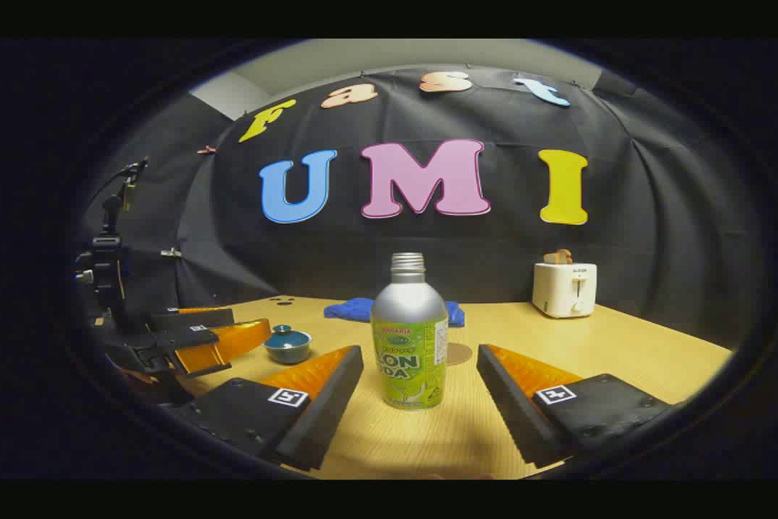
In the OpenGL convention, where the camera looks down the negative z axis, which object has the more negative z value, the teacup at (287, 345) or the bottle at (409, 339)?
the teacup
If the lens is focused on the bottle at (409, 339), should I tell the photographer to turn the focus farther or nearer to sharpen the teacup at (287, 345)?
farther
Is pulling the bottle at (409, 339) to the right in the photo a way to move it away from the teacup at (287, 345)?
yes
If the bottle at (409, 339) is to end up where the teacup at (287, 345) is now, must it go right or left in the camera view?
left
